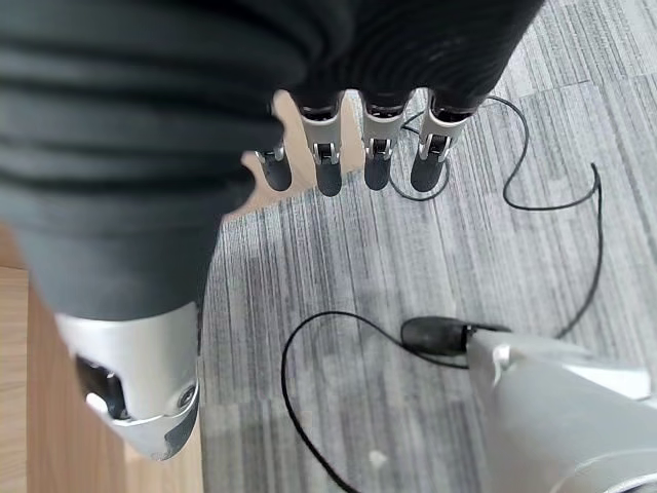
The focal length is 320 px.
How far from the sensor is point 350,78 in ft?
0.237

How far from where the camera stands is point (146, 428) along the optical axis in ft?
0.251

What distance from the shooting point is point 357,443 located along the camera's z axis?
0.577 m

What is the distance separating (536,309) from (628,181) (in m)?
0.272

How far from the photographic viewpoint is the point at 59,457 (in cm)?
63.9

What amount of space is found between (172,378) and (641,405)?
27.6 cm

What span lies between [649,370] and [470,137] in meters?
0.482

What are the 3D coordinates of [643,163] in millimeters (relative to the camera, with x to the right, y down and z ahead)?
(567, -168, 543)

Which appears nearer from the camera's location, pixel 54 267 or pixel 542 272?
pixel 54 267

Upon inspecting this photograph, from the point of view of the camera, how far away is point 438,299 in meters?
0.583

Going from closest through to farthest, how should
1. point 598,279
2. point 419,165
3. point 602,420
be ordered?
point 419,165 < point 602,420 < point 598,279

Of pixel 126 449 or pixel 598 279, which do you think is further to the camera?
pixel 126 449

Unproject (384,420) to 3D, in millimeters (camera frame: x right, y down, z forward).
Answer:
(127, 280, 573)

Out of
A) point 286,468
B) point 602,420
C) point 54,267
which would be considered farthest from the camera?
point 286,468

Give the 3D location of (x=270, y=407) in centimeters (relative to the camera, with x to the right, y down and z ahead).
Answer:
(-8.1, 28.1, 62.7)

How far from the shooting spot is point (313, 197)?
0.674m

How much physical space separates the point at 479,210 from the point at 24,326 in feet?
3.103

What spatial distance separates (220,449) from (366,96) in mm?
713

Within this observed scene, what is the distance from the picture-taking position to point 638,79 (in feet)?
1.857

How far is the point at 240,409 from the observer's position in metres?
0.641

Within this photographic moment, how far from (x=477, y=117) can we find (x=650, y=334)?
46.4 cm

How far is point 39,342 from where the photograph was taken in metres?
0.690

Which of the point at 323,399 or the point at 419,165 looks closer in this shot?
the point at 419,165
